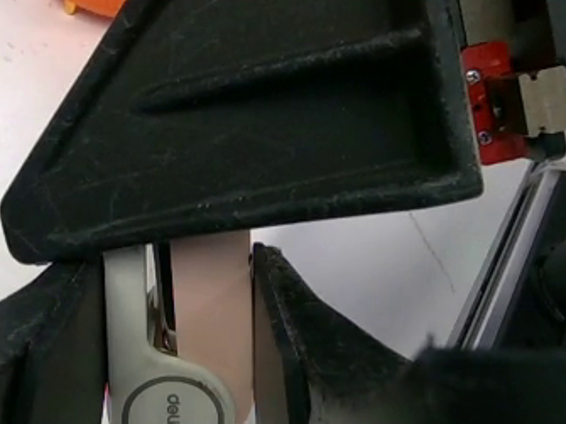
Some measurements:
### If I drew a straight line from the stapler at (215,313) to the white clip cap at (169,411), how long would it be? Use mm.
23

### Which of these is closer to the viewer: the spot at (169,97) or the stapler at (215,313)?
spot at (169,97)

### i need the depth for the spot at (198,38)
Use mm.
106

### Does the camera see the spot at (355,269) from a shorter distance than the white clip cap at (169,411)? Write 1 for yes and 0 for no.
0

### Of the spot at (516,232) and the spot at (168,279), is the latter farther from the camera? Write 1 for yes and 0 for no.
0

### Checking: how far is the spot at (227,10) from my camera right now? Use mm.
105

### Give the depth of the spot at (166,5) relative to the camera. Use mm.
105

